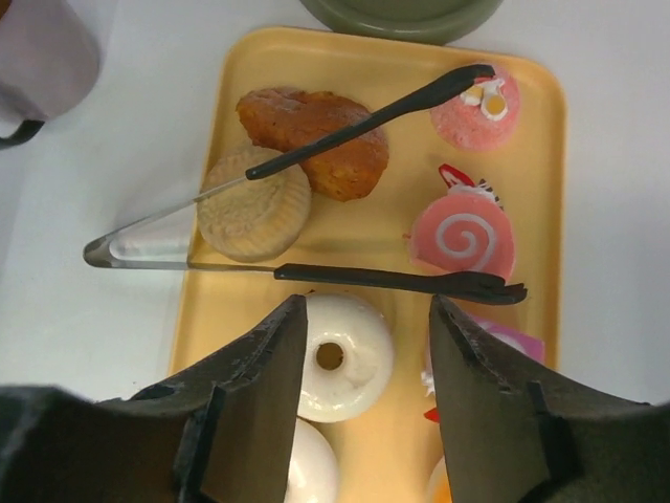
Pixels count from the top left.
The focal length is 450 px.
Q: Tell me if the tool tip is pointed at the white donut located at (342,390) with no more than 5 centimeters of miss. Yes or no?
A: no
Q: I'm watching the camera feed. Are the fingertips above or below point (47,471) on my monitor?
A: above
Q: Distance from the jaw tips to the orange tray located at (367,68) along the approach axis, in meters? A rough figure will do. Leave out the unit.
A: 0.20
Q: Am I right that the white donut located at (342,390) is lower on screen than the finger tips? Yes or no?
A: yes
